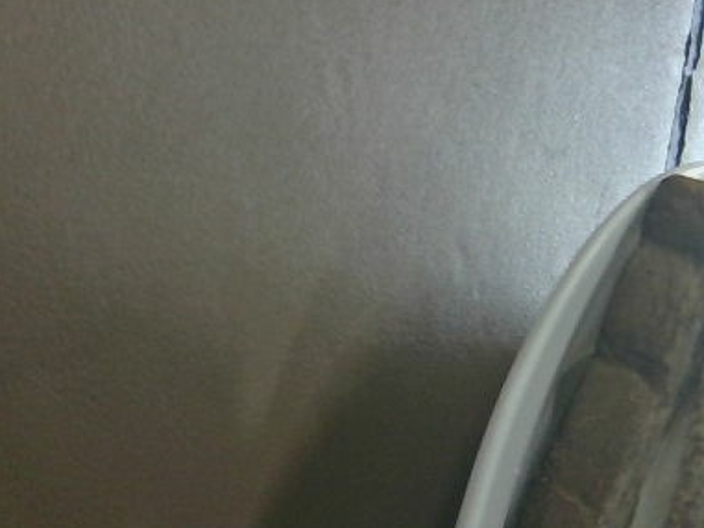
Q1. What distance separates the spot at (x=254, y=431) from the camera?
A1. Approx. 15.0 centimeters

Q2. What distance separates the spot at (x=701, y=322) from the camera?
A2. Approx. 16.1 centimeters

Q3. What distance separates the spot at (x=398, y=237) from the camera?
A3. Approx. 17.1 centimeters

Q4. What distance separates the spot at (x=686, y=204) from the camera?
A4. Approx. 16.5 centimeters

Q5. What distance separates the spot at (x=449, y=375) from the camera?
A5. Approx. 18.6 centimeters

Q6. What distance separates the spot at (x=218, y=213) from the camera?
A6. Approx. 14.1 centimeters

